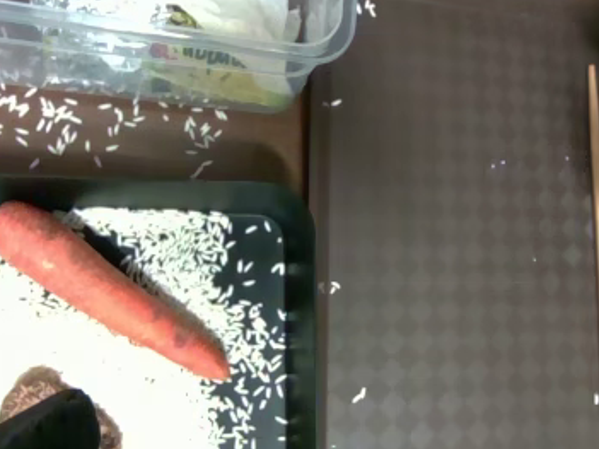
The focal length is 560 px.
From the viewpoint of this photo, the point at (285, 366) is 303 millimetres away.
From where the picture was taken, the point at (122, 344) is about 290 millimetres away.
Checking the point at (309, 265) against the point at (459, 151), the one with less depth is the point at (309, 265).
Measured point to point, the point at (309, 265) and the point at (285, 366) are 57 millimetres apart.
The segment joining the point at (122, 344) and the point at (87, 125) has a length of 117 millimetres.
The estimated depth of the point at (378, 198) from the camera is 327 millimetres.
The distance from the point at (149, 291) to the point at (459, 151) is 200 millimetres.
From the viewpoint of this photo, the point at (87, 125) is 310 millimetres away.
